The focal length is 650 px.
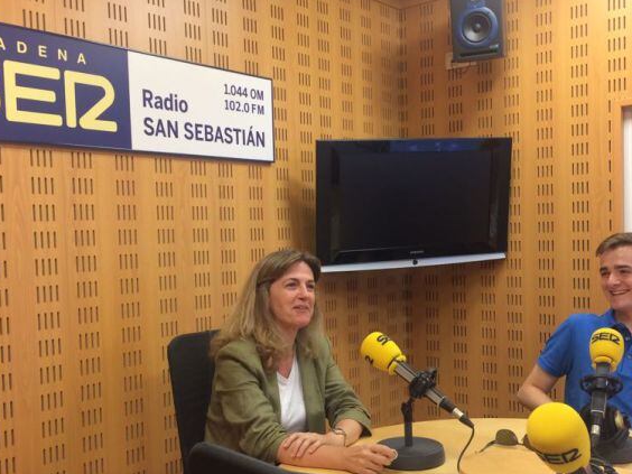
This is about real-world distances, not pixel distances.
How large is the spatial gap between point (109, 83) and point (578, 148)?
8.34ft

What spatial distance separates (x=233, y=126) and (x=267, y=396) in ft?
5.05

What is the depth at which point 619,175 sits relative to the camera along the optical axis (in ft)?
11.6

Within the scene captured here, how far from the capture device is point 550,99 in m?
3.77

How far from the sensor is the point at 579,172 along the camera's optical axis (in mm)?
3675

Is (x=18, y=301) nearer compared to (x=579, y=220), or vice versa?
(x=18, y=301)

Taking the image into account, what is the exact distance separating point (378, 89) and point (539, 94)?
1.02 meters

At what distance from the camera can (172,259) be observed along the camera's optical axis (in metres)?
3.07

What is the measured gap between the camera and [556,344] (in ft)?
8.20

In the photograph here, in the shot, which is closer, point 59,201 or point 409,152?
point 59,201

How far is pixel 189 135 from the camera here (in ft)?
10.2

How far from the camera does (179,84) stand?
3.08 meters

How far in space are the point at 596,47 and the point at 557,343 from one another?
6.33 feet

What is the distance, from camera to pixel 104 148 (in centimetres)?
282

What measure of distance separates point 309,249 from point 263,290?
1.30 m

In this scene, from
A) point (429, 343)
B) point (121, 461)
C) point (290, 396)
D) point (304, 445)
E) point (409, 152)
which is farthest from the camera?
point (429, 343)

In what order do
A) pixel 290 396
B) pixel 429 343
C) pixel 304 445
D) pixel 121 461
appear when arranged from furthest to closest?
pixel 429 343
pixel 121 461
pixel 290 396
pixel 304 445

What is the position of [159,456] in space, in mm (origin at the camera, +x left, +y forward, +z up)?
(712, 3014, -1002)

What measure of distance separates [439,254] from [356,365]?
2.85ft

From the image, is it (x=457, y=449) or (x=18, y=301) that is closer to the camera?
(x=457, y=449)

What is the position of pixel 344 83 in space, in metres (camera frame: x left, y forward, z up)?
(-0.18, 3.98, 0.94)

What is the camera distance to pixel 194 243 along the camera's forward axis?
10.4ft

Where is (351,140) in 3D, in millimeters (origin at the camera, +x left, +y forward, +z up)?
(-192, 3517, 521)
